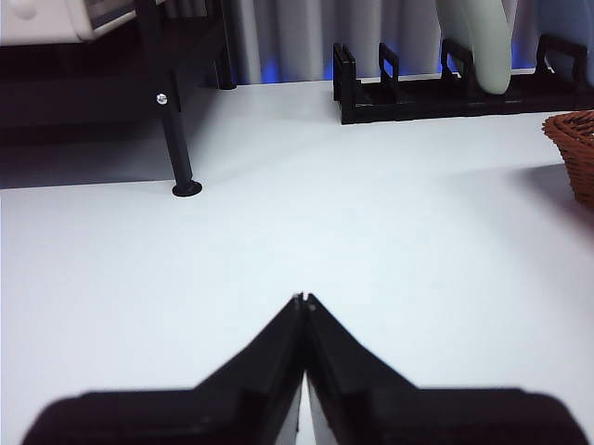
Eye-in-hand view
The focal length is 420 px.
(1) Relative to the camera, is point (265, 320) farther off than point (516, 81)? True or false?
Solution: false
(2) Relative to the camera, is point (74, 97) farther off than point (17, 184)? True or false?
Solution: false
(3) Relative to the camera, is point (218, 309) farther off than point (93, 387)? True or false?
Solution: true
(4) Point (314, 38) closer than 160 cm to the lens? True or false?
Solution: true
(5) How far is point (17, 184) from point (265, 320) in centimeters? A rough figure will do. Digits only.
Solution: 34
